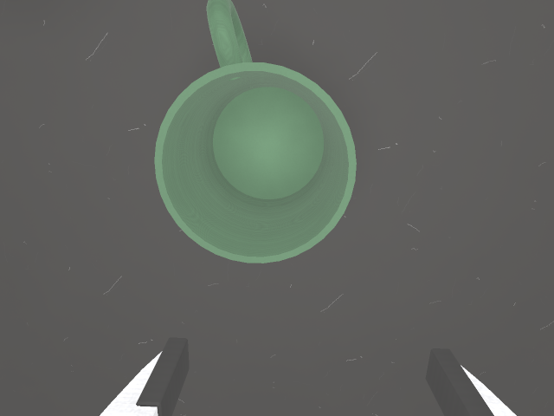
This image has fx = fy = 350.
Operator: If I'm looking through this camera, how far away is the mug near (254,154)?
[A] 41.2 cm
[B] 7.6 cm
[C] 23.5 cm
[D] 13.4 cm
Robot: [C] 23.5 cm
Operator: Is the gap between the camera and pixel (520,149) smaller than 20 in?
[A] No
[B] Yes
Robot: [B] Yes
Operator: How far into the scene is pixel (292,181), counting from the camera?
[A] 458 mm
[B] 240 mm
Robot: [B] 240 mm
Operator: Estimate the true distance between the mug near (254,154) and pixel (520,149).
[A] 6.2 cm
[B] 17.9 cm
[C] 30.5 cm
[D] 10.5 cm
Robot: [B] 17.9 cm
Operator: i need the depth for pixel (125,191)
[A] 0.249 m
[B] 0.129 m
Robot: [A] 0.249 m
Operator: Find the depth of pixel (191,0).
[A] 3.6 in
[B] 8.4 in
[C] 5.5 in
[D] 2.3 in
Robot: [B] 8.4 in
